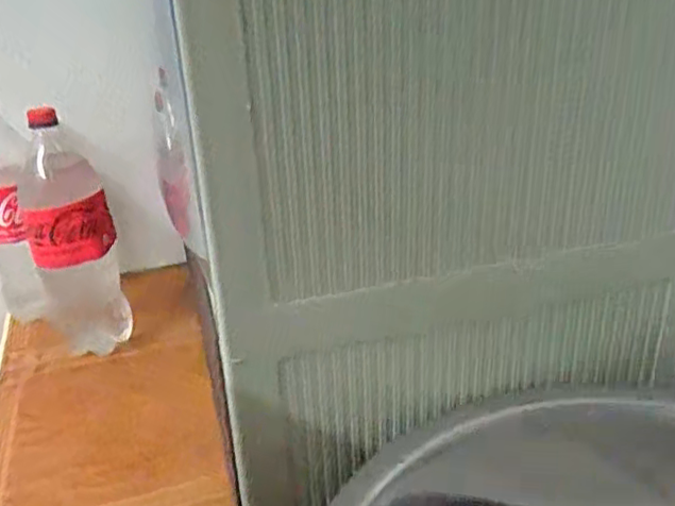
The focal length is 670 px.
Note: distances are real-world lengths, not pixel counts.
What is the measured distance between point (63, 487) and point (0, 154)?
42.4cm

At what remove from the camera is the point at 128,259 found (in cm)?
100.7

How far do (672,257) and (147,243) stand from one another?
735 millimetres

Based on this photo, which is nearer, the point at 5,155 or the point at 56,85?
the point at 5,155

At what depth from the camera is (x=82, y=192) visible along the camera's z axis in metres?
0.790

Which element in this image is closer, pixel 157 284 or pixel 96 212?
pixel 96 212

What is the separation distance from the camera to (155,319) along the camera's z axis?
1.009 metres

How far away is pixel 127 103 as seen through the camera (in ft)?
2.925

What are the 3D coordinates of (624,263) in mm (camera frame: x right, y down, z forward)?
(193, 7, 450)

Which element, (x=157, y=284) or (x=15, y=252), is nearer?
(x=15, y=252)

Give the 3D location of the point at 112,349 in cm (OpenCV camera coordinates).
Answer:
(-28.6, 12.2, 85.6)

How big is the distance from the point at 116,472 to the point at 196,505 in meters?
0.098

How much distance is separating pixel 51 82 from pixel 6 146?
0.653ft

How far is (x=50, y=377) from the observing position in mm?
801

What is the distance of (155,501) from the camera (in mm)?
620

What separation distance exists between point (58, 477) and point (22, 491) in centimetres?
3.3

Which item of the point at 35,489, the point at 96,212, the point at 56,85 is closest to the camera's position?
the point at 35,489

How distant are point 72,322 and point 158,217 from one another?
186mm

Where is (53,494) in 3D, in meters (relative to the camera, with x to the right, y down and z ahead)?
(-0.267, 0.227, 0.634)

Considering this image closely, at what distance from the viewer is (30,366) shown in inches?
33.83

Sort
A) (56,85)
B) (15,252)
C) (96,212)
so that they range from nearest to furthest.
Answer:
(96,212) < (15,252) < (56,85)

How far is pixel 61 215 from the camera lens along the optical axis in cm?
76.5

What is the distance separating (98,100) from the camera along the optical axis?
923 mm
